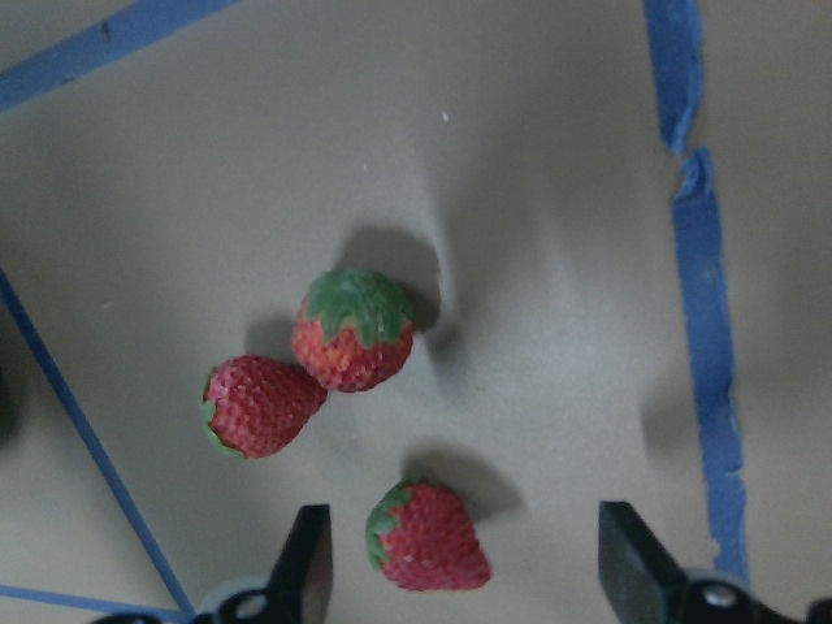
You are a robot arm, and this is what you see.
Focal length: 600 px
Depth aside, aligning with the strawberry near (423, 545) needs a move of 0.011 meters to the left and 0.013 meters down.
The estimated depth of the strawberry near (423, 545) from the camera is 0.180 meters.
